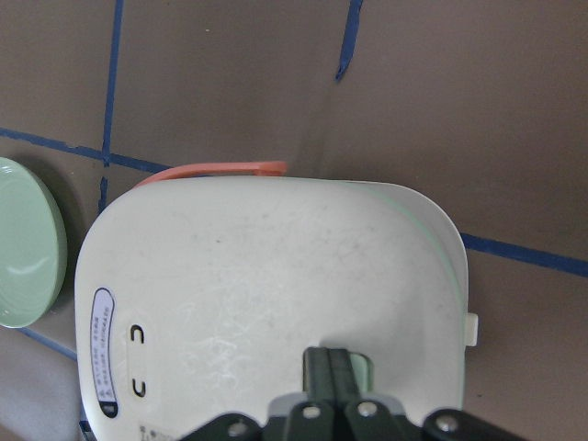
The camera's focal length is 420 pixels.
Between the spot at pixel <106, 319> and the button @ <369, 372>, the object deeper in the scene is the spot at pixel <106, 319>.
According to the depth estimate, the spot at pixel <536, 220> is 28 centimetres from the camera.
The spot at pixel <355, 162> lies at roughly 33 centimetres from the camera.
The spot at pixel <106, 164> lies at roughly 44 centimetres from the camera.
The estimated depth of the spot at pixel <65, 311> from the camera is 50 centimetres.
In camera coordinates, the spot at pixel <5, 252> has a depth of 52 centimetres.
